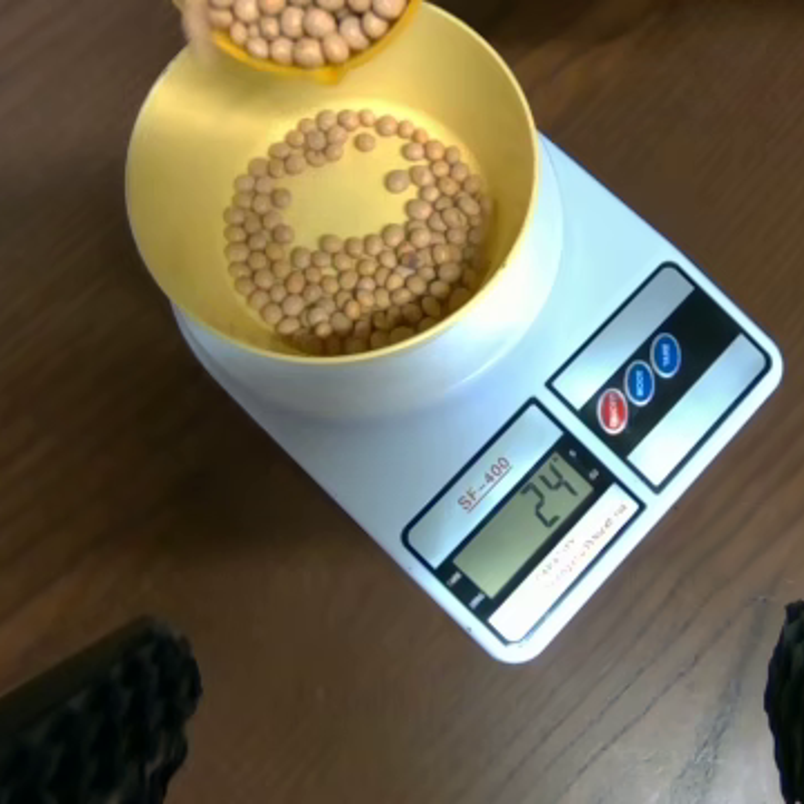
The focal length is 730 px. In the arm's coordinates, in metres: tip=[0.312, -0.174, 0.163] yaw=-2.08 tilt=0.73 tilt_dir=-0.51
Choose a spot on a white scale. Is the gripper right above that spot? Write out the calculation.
White scale: at (541, 465)
Where the gripper would land: (480, 626)
Gap right in the image ≈ 0.020 m
Gap up in the image ≈ 0.054 m
Image right, in the arm's axes = (cos(yaw), sin(yaw)) = (cos(-2.08), sin(-2.08)) = (-0.487, -0.873)
Image up, in the arm's axes = (-sin(yaw), cos(yaw)) = (0.873, -0.487)
Move = gap right · image right + gap up · image up = 0.020 · (-0.487, -0.873) + 0.054 · (0.873, -0.487) = (0.037, -0.044) m
New position = tip + move = (0.312, -0.174) + (0.037, -0.044) = (0.349, -0.218) m
Distance to move = √(0.037² + (-0.044)²) = 0.057 m
Lined up (within 0.02 m)? 0.057 ≥ 0.02, so no
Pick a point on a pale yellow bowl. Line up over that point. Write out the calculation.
Pale yellow bowl: at (224, 108)
Where the gripper would land: (480, 626)
Gap right in the image ≈ -0.085 m
Gap up in the image ≈ 0.161 m
Image right, in the arm's axes = (cos(yaw), sin(yaw)) = (cos(-2.08), sin(-2.08)) = (-0.487, -0.873)
Image up, in the arm's axes = (-sin(yaw), cos(yaw)) = (0.873, -0.487)
Move = gap right · image right + gap up · image up = -0.085 · (-0.487, -0.873) + 0.161 · (0.873, -0.487) = (0.182, -0.004) m
New position = tip + move = (0.312, -0.174) + (0.182, -0.004) = (0.494, -0.178) m
Distance to move = √(0.182² + (-0.004)²) = 0.182 m
Lined up before moving (within 0.02 m)? 0.182 ≥ 0.02, so no
